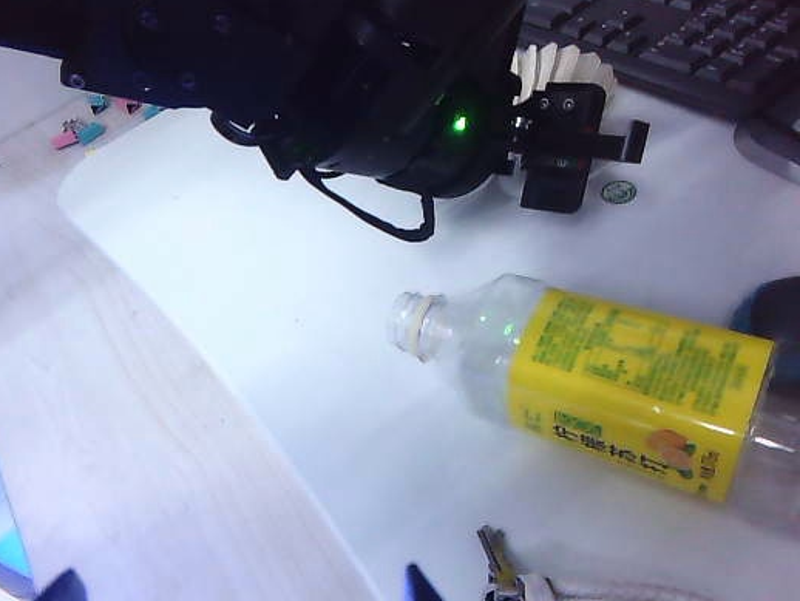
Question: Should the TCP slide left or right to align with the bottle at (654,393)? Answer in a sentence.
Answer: The lateral correction needed for the bottle at (654,393) is to the right.

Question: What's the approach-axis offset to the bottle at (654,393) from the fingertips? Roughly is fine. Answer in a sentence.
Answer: Along where the gripper points, the separation between its tips and the bottle at (654,393) is 141 mm.

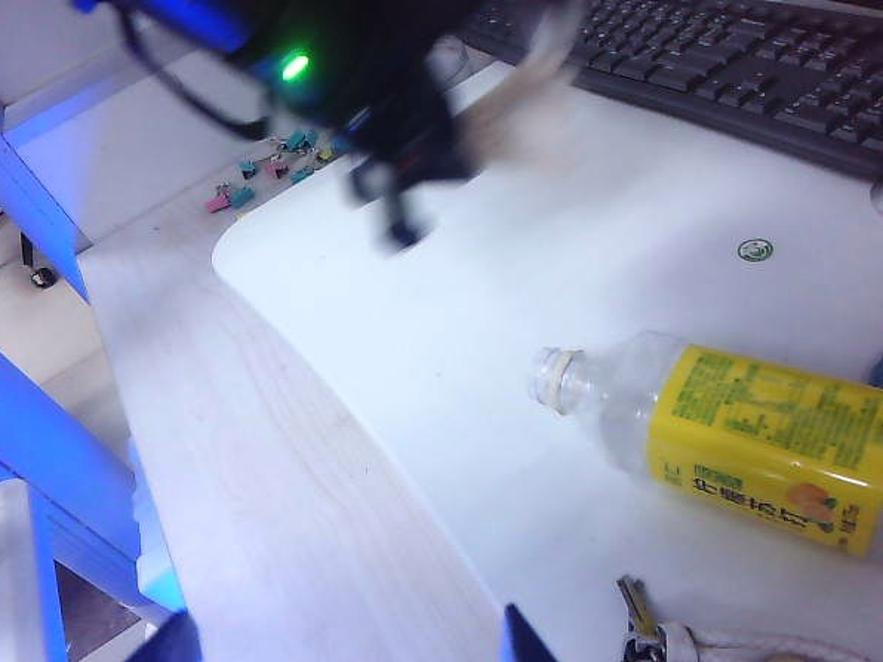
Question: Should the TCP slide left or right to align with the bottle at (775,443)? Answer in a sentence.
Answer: The lateral correction needed for the bottle at (775,443) is to the right.

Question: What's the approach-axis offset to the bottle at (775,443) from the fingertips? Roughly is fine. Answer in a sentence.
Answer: Along where the gripper points, the separation between its tips and the bottle at (775,443) is 138 mm.

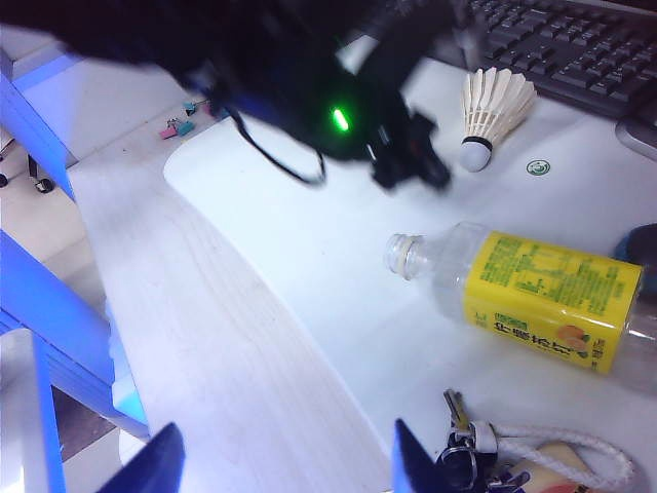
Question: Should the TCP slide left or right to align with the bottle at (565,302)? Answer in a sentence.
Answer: The lateral correction needed for the bottle at (565,302) is to the right.

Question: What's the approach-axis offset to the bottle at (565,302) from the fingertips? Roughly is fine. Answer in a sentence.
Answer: Along where the gripper points, the separation between its tips and the bottle at (565,302) is 140 mm.

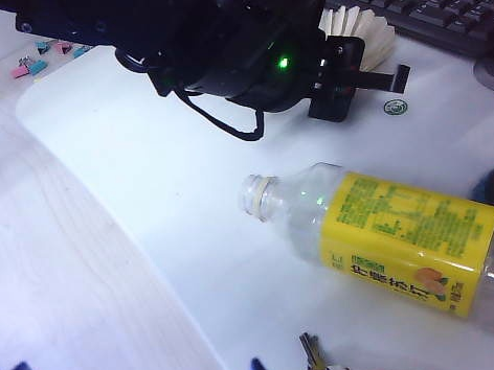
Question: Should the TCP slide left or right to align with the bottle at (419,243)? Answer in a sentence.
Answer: The lateral correction needed for the bottle at (419,243) is to the right.

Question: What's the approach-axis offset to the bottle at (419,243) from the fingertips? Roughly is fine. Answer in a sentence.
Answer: Along where the gripper points, the separation between its tips and the bottle at (419,243) is 141 mm.

